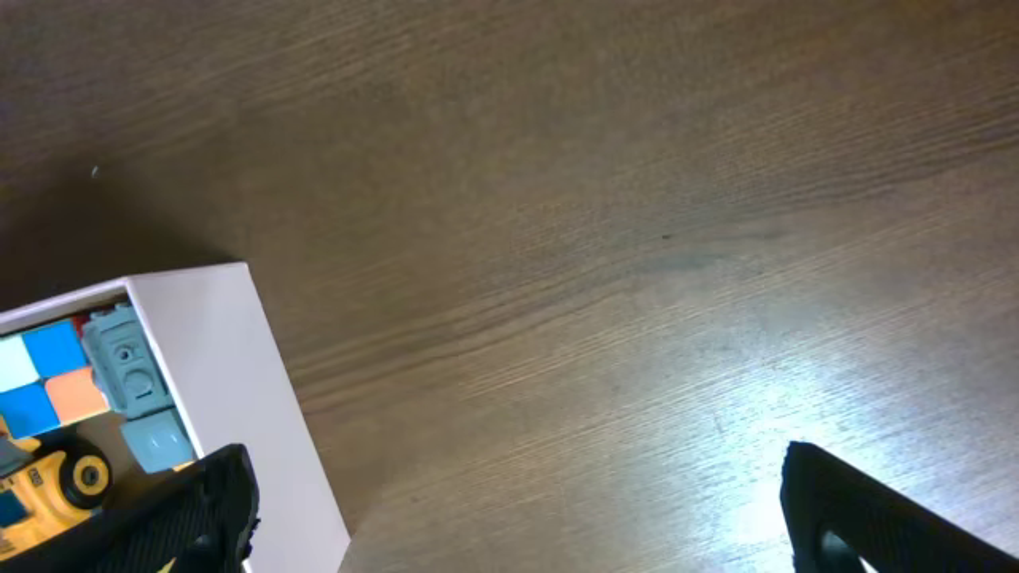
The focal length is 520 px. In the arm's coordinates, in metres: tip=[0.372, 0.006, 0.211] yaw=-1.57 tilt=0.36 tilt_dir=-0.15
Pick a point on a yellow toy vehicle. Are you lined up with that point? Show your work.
Yellow toy vehicle: at (54, 478)
Going straight down, the gripper lands at: (486, 314)
Gap right in the picture ≈ -0.231 m
Gap up in the picture ≈ -0.084 m
Picture right, in the arm's axes = (cos(yaw), sin(yaw)) = (cos(-1.57), sin(-1.57)) = (0.001, -1.000)
Picture up, in the arm's axes = (-sin(yaw), cos(yaw)) = (1.000, 0.001)
Move = gap right × picture right + gap up × picture up = -0.231 × (0.001, -1.000) + (-0.084) × (1.000, 0.001) = (-0.084, 0.231) m
New position = tip + move = (0.372, 0.006) + (-0.084, 0.231) = (0.288, 0.237) m
Length of the move = √((-0.084)² + 0.231²) = 0.246 m
Lined up (within 0.02 m)? 0.246 ≥ 0.02, so no
